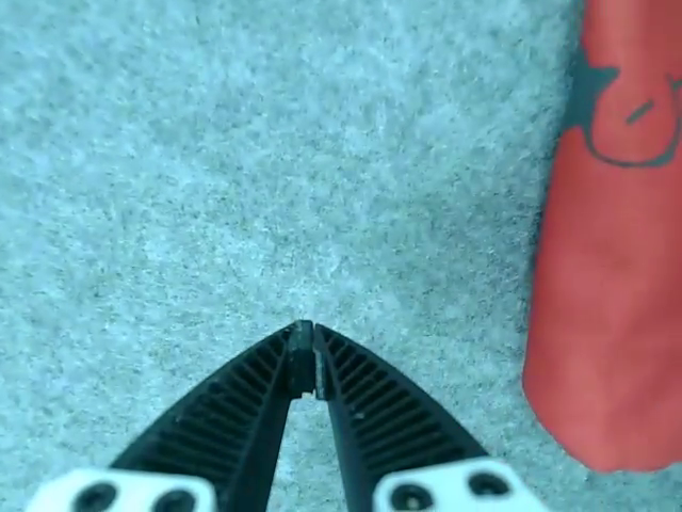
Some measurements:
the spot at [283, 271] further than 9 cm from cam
Yes
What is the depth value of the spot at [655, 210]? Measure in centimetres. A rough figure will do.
13 cm
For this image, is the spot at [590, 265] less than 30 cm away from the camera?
Yes
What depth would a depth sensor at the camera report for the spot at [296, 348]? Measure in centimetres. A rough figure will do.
12 cm
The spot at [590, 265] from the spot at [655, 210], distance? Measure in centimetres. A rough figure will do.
2 cm
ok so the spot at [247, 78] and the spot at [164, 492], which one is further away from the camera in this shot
The spot at [247, 78]
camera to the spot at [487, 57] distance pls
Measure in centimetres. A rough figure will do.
14 cm
